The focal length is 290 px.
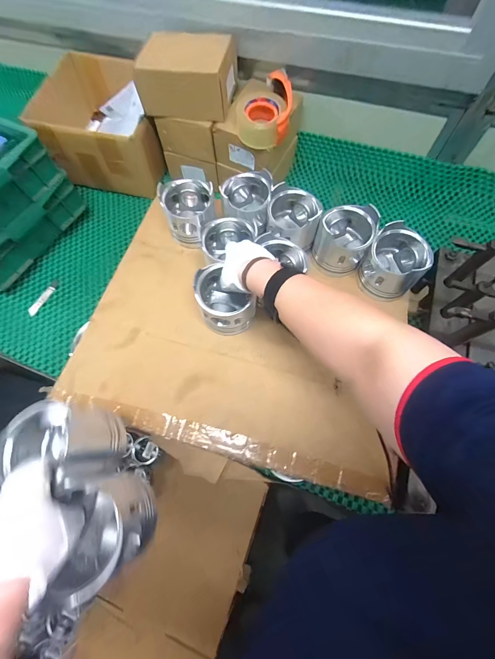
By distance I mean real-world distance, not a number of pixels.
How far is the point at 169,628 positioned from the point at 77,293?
1.232 metres

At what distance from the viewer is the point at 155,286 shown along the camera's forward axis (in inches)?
24.55

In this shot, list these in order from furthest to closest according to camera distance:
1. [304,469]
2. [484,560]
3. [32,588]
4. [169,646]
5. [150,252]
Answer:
1. [169,646]
2. [150,252]
3. [304,469]
4. [32,588]
5. [484,560]

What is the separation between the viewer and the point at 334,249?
0.534m

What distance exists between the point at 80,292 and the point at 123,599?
1.136m

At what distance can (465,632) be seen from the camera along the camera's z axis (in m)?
0.221

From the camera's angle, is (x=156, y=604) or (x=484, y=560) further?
(x=156, y=604)

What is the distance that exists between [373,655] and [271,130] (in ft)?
2.679

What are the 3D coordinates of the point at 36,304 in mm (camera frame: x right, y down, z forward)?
(-534, -63, 722)

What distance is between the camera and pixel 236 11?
700mm

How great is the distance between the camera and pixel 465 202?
2.869 ft

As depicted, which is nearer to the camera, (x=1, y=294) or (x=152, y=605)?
(x=1, y=294)

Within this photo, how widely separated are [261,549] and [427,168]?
4.738 feet

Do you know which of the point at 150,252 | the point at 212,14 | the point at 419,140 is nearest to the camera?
the point at 150,252

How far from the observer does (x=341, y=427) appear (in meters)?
0.482

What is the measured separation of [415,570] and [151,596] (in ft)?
4.092

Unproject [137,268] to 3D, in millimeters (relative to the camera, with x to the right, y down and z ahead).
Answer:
(-242, -135, 627)

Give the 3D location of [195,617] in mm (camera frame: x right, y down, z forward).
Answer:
(-192, 1063, 1051)

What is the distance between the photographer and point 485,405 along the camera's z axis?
205mm

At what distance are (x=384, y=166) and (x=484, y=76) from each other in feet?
0.933

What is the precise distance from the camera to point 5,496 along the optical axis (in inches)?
11.62

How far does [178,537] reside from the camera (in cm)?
114.3

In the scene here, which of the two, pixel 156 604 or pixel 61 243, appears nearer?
pixel 61 243
